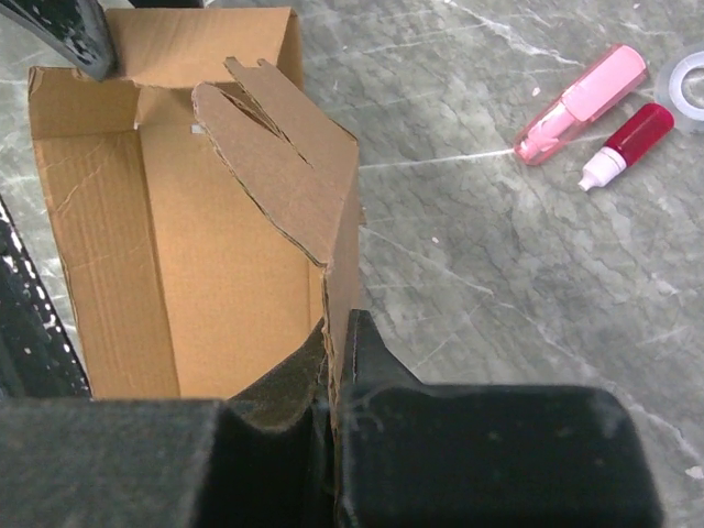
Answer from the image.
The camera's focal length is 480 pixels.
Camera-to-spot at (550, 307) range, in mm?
Looks like 281 millimetres.
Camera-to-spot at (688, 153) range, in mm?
Looks like 268 millimetres.
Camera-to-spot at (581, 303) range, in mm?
Looks like 278 millimetres.
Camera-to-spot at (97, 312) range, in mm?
Looks like 231 millimetres.
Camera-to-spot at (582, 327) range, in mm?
Looks like 278 millimetres.
